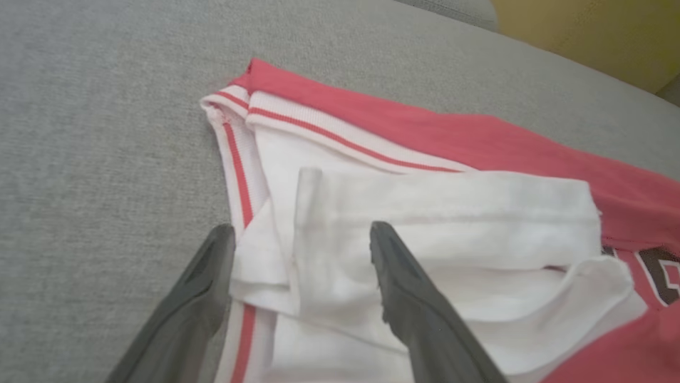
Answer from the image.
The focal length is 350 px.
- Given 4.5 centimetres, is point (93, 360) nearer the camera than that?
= No.
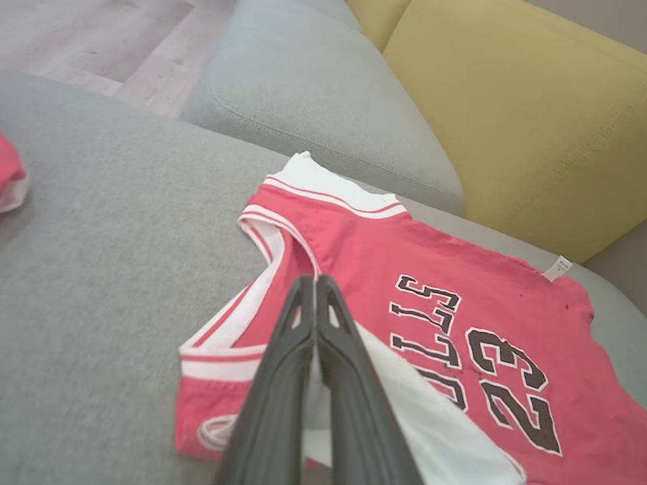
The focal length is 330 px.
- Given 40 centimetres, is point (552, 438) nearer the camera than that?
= Yes.
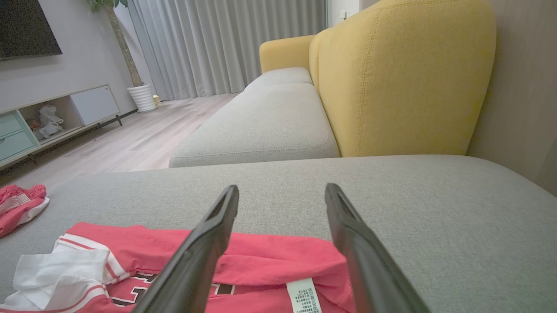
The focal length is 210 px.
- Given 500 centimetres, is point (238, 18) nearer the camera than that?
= Yes.
